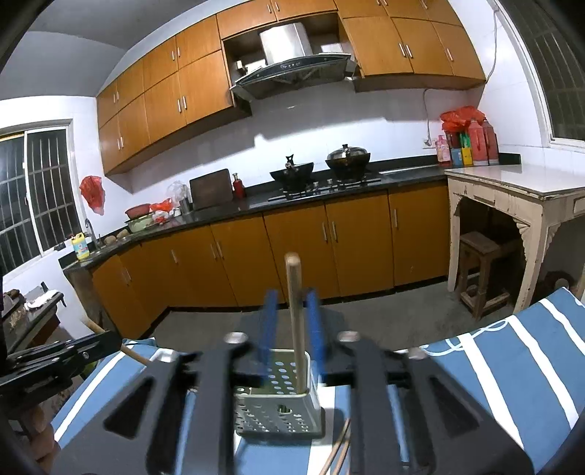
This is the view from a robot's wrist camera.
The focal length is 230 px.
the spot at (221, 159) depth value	1.83 meters
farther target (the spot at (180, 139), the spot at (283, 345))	The spot at (180, 139)
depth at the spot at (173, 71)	1.26 meters
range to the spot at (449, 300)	1.15 meters
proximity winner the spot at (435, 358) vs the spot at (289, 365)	The spot at (289, 365)
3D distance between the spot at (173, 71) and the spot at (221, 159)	0.92 meters
